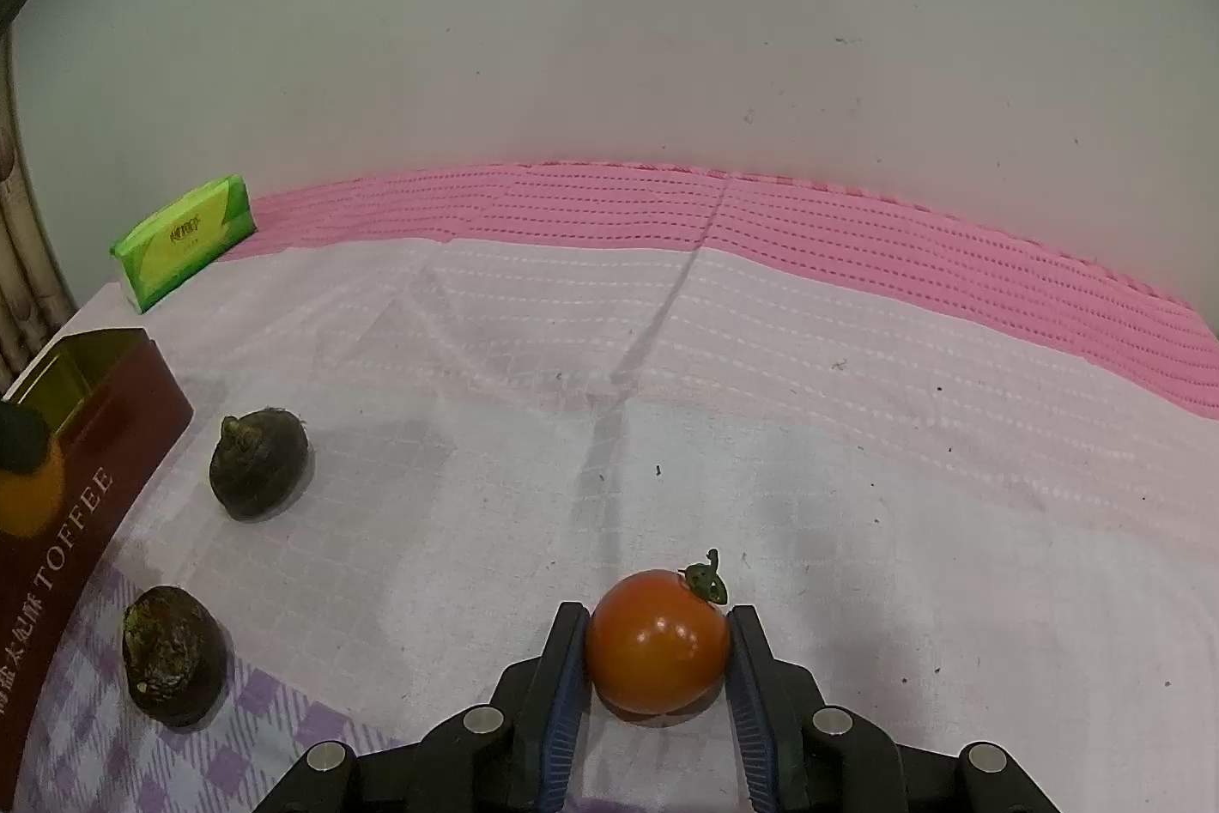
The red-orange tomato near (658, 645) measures 1.2 inches across.
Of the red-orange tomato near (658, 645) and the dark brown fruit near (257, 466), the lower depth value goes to the red-orange tomato.
